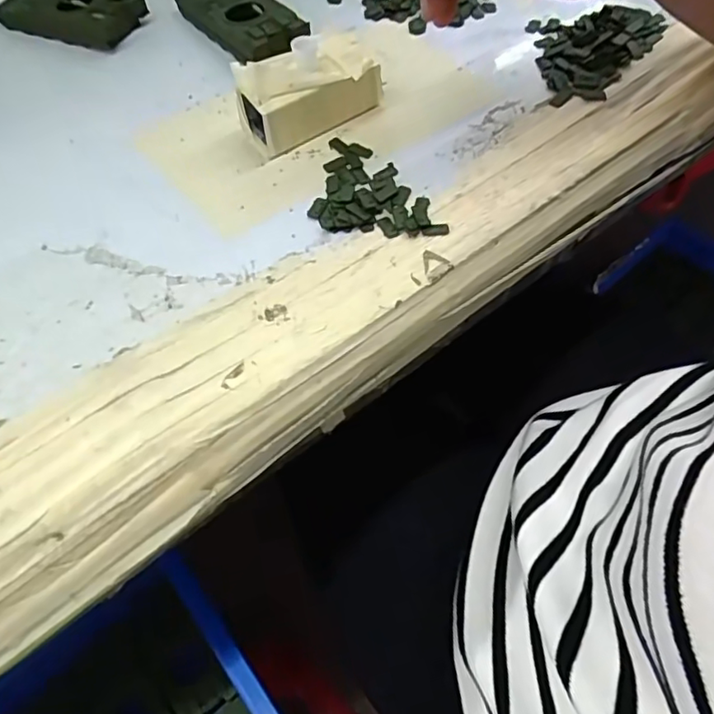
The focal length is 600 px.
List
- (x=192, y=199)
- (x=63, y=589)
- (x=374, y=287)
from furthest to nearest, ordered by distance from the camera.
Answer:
(x=192, y=199) → (x=374, y=287) → (x=63, y=589)

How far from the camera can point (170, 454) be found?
251 millimetres

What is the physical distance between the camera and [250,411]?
0.863 feet

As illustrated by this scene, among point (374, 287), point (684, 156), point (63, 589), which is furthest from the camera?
point (684, 156)

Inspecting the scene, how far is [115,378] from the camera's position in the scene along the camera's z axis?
269mm

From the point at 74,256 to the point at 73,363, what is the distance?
0.218 feet

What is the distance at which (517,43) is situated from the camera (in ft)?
1.280

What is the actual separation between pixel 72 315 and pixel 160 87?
0.171m

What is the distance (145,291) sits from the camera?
0.297 m

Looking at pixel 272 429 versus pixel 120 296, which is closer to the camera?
pixel 272 429

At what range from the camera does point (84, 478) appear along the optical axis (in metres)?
0.245

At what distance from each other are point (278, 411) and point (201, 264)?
0.295 feet

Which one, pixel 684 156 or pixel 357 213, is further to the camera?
pixel 684 156

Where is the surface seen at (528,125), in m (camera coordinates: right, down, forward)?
(0.102, -0.137, 0.346)

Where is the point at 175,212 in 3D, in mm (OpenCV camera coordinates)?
(-98, -78, 320)

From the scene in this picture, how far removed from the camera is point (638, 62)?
14.16 inches

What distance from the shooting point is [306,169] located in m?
0.336

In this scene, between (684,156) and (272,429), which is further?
(684,156)

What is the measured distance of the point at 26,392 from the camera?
27.3 cm

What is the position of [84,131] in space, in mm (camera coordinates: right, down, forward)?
(-163, -136, 353)

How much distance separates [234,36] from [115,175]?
0.420 feet

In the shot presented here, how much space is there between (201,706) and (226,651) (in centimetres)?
5.4

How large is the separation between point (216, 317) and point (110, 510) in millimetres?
97
